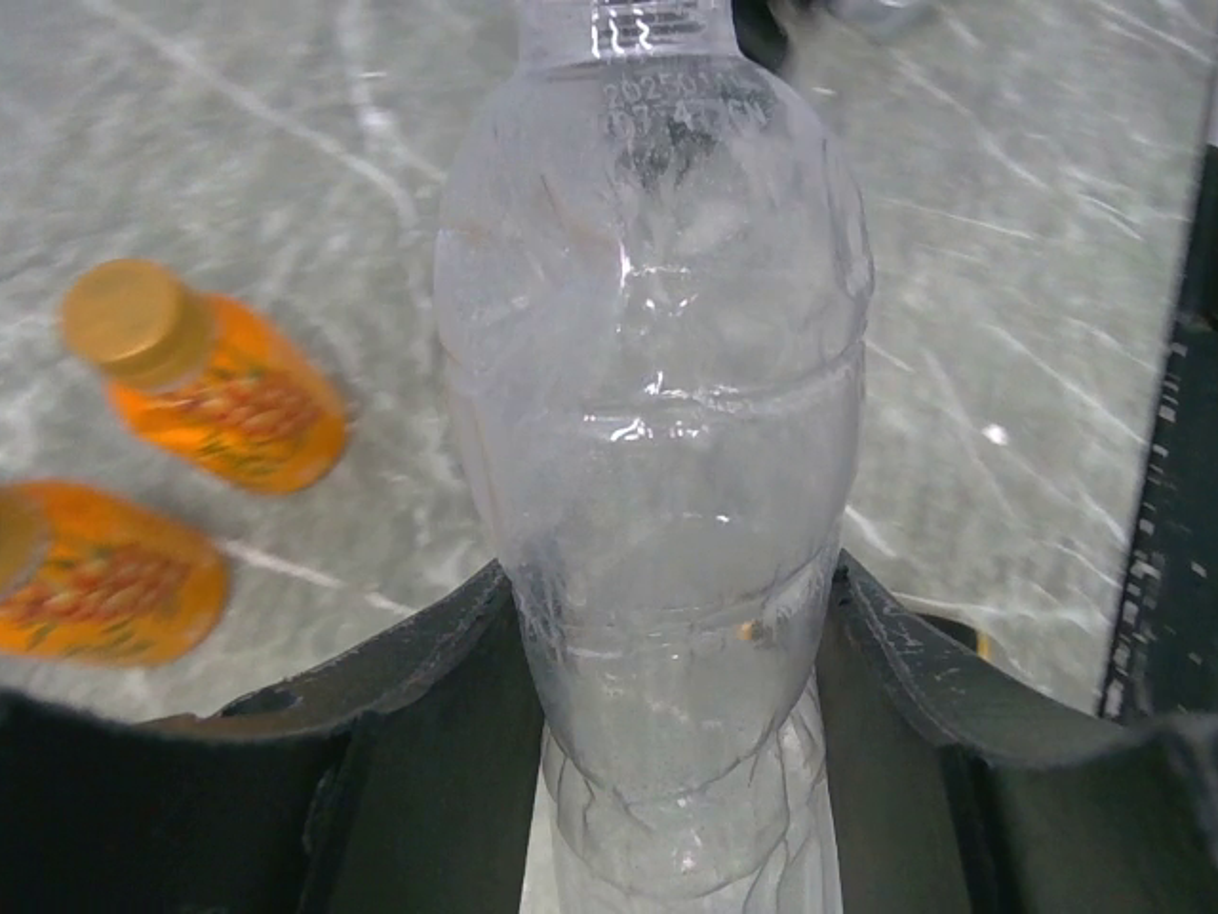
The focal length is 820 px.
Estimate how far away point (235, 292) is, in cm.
40.2
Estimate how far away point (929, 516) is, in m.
0.384
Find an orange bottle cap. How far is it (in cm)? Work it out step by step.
Pixel: (137, 318)
Edge pixels: (105, 371), (172, 274)
Size in pixels = √((172 - 105)² + (371 - 274)²) = 118 px
Real size ≈ 3.8 cm
Distance = focal length · real size / size in pixels = 820 · 3.8 / 118 = 26.4 cm
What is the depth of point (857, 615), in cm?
10.5
